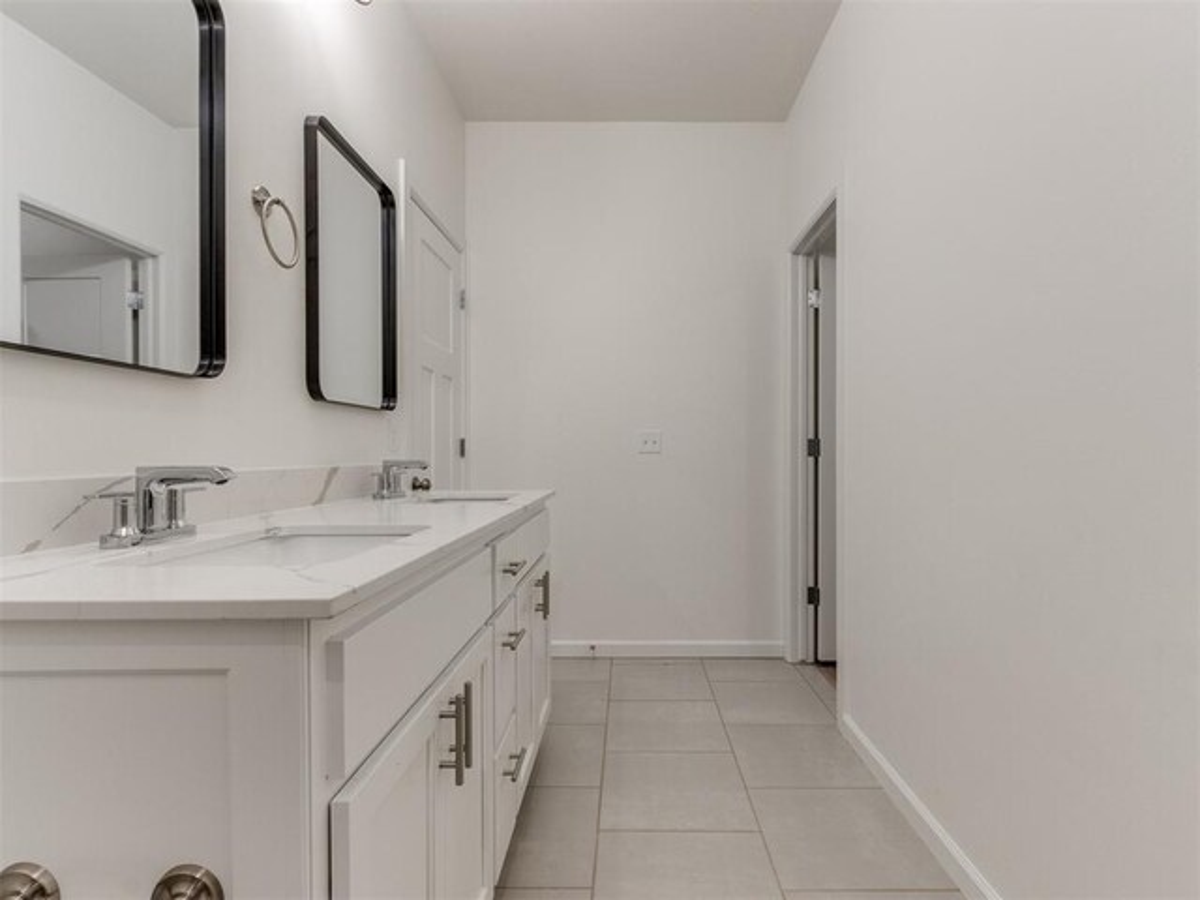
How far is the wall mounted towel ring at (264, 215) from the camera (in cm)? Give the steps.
Opposite edges: (265, 186), (292, 269)
Physical size ≈ 18.6 cm
Size in the image = √((292 − 265)² + (269 − 186)²) = 87 px
Focal length ≈ 700 px
Distance = focal length × physical size ÷ size in the image = 700 × 18.6 ÷ 87 = 149.7 cm
